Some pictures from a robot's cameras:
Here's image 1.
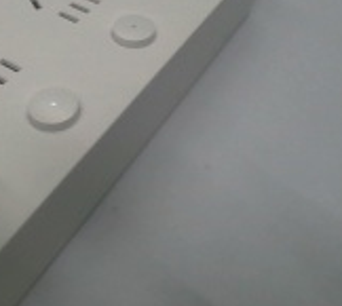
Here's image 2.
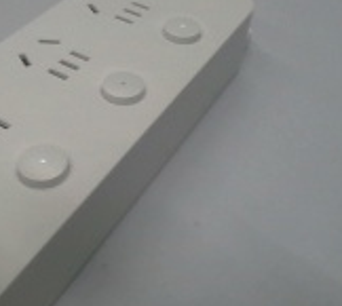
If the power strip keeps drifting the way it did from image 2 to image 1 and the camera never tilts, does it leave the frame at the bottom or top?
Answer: top
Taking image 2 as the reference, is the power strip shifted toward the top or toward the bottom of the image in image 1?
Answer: toward the top
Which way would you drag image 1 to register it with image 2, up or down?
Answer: down
